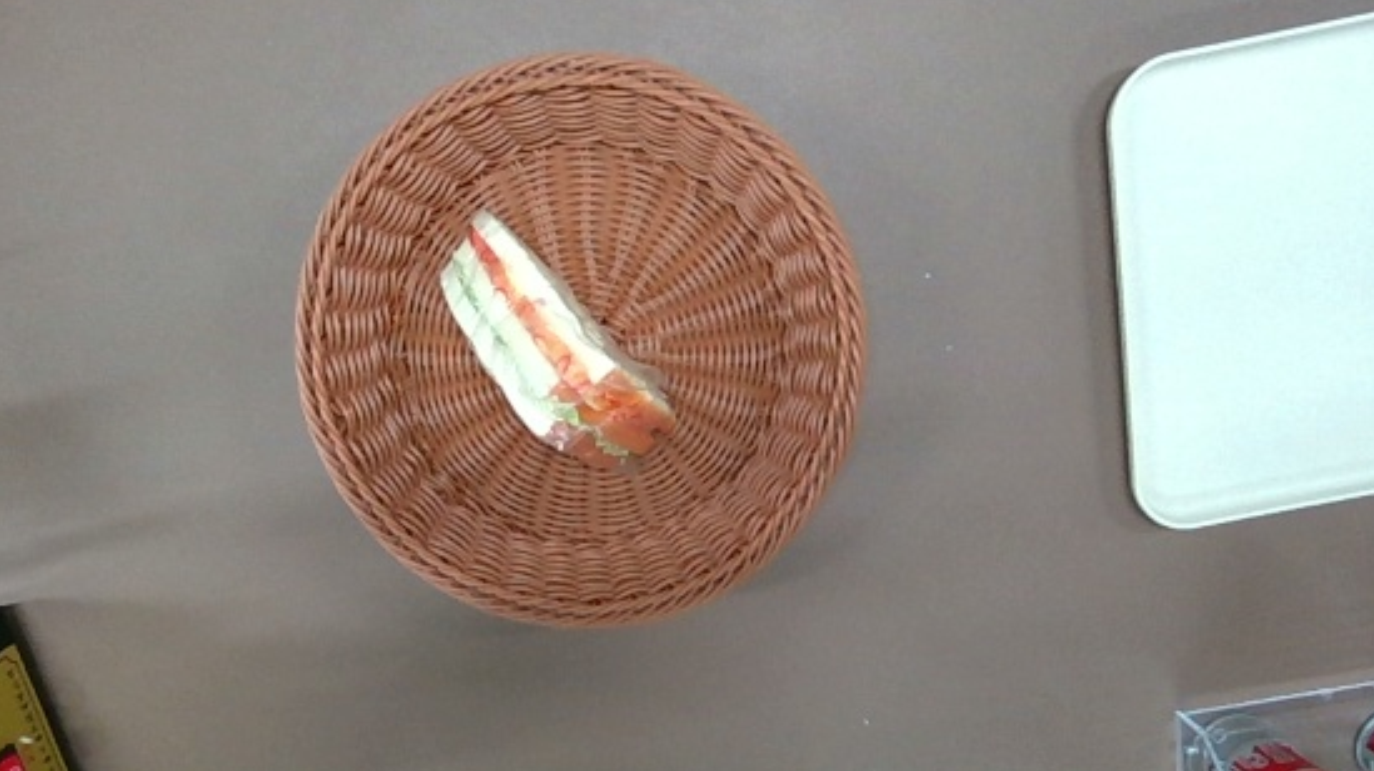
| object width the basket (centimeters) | 29 |
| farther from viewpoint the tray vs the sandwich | tray |
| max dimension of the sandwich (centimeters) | 14 |
